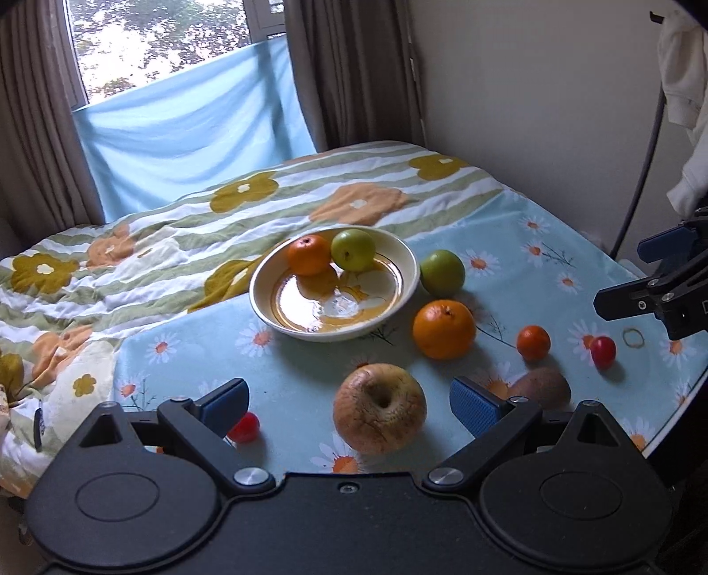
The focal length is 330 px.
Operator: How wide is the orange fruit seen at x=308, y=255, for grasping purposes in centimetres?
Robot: 5.6
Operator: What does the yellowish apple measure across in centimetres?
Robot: 7.1
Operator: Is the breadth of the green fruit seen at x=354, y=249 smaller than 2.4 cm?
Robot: no
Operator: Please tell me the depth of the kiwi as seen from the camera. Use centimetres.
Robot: 23.7
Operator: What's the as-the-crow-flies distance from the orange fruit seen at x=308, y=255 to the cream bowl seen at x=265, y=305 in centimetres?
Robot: 8.1
